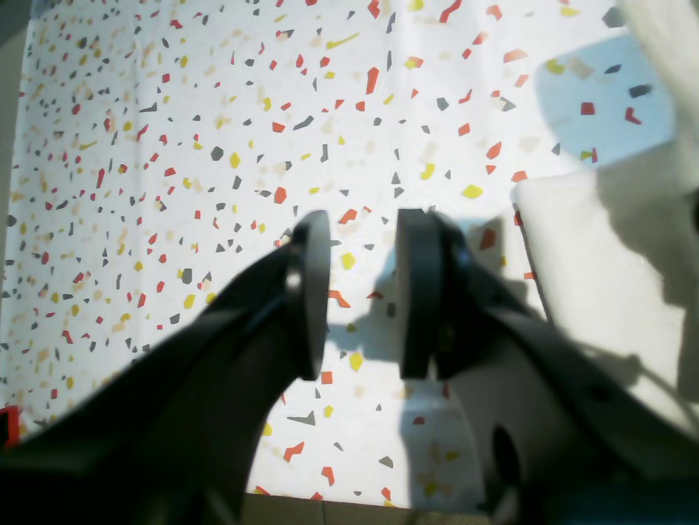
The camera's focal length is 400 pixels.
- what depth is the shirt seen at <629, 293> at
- 193 mm
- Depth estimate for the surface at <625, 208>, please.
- 199 mm
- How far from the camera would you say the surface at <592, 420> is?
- 52 mm
